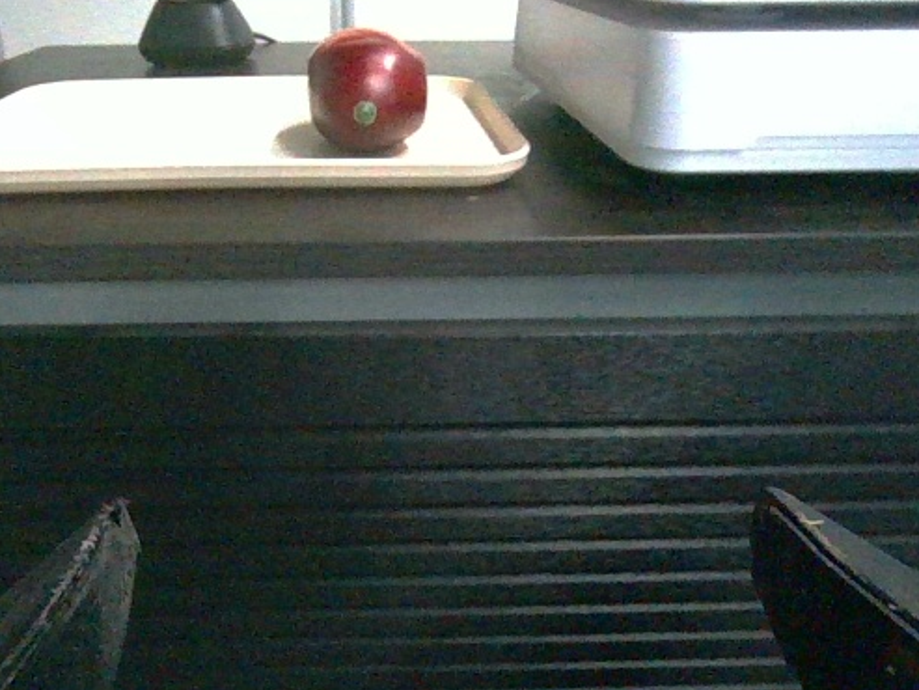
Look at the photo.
Q1. Trimming one side off the image so that the white scale at pixel (703, 62) stays in, which side goes, the left or right?
A1. Left

Q2. Suppose the image is mirrored across its horizontal midline. Is the beige tray at pixel (252, 142) then right or left of centre?
A2. Left

